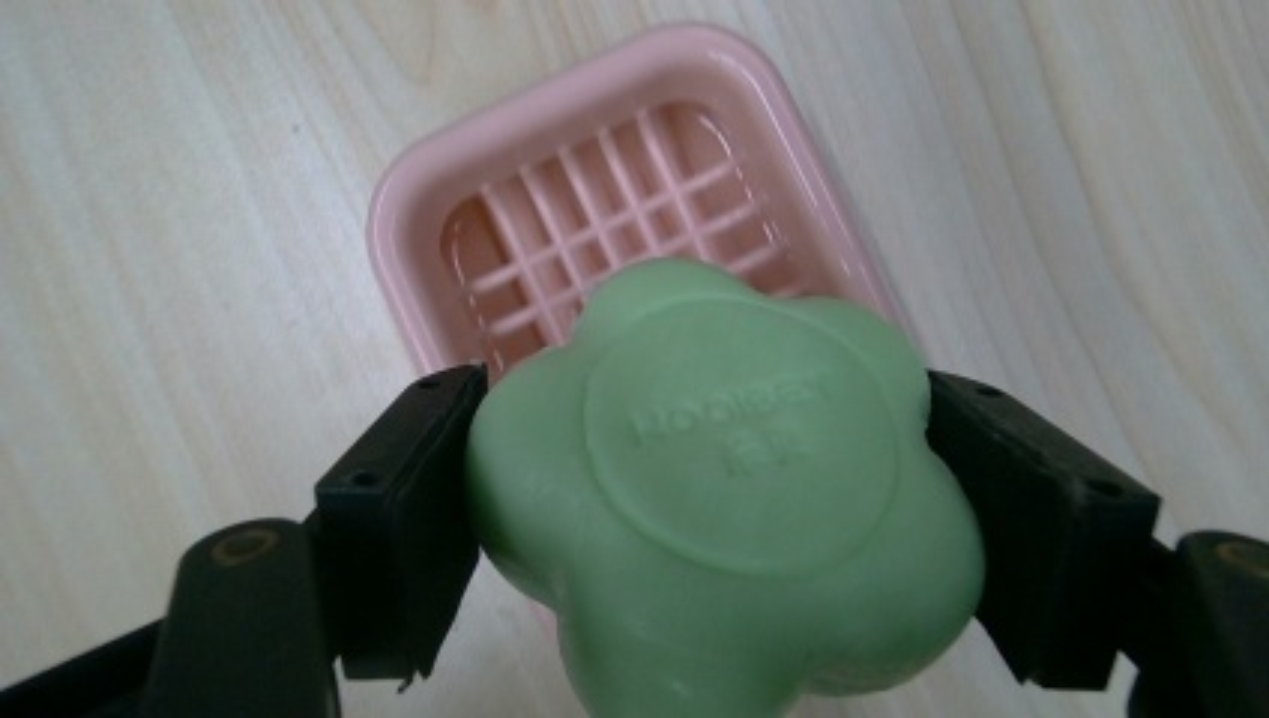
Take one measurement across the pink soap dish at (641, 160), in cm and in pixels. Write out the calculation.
Physical size ≈ 8.4 cm
Edges: (370, 231), (820, 167)
Size in pixels = √((820 - 370)² + (231 - 167)²) = 455 px
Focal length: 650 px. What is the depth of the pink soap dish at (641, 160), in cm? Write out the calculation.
Depth = focal length × physical size / size in pixels = 650 × 8.4 / 455 = 12.0 cm
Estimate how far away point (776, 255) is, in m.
0.131
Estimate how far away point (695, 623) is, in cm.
6.2
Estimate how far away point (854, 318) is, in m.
0.082
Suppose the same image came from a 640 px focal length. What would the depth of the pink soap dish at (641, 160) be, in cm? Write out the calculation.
Depth = focal length × physical size / size in pixels = 640 × 8.4 / 455 = 11.8 cm
